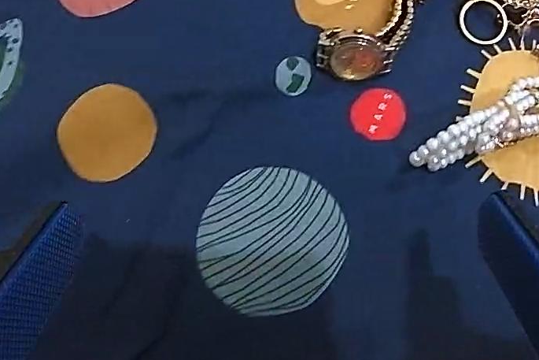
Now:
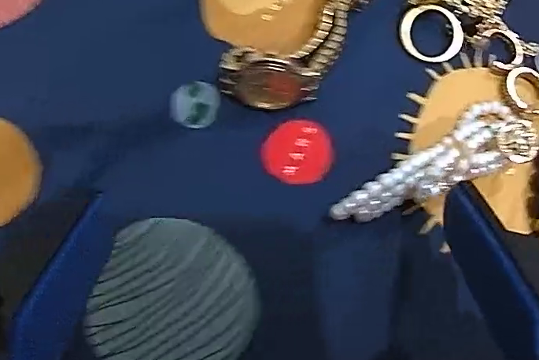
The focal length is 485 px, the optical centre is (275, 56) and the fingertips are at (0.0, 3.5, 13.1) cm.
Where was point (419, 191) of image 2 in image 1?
[478, 144]
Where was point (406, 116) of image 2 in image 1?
[465, 87]
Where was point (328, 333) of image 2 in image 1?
[405, 264]
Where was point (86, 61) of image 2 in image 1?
[194, 41]
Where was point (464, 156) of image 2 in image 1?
[514, 116]
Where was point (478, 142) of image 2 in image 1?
[525, 106]
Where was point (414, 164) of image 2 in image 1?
[474, 119]
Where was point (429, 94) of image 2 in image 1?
[483, 70]
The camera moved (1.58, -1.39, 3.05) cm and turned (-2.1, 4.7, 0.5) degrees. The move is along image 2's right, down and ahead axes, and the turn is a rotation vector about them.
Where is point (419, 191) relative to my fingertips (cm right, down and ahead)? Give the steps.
Match in image 1: (478, 144)
Lens distortion: large, but it has little effect on this depth
Without the rotation = (478, 144) rotated by (2.1, -4.7, -0.5) degrees = (432, 122)
Disparity in y = 122 − 191 = -69 px
Pixels from centre = 122 − 56 = 66 px
Depth = (focal length × move down − pixels from centre × move ahead) / disparity = (485 × (-1.39) − 66 × 3.05) / (-69) = (-674.15 − 201.3) / (-69) = -875.45 / (-69) = 12.7 cm
Right of the camera ≈ 4.0 cm
Down from the camera ≈ 3.7 cm
From the fingertips = (right, down, depth) − fingertips = (4.0, 3.7, 12.7) − (0.0, 3.5, 13.1) = (4.0, 0.2, -0.4) cm
Between the fingers? maybe
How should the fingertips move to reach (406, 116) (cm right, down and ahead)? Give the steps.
Match in image 1: (465, 87)
Lens distortion: large, but it has little effect on this depth
Without the rotation = (465, 87) rotated by (2.1, -4.7, -0.5) degrees = (420, 67)
Disparity in y = 67 − 116 = -49 px
Pixels from centre = 67 − 56 = 11 px
Depth = (focal length × move down − pixels from centre × move ahead) / disparity = (485 × (-1.39) − 11 × 3.05) / (-49) = (-674.15 − 33.55) / (-49) = -707.7 / (-49) = 14.4 cm
Right of the camera = (x − centre x) × depth / focal length = (406 − 275) × 14.4 / 485 = 3.9 cm
Down from the camera = (y − centre y) × depth / focal length = (116 − 56) × 14.4 / 485 = 1.8 cm
From the fingertips = (right, down, depth) − fingertips = (3.9, 1.8, 14.4) − (0.0, 3.5, 13.1) = (3.9, -1.7, 1.3) cm
Between the fingers? no
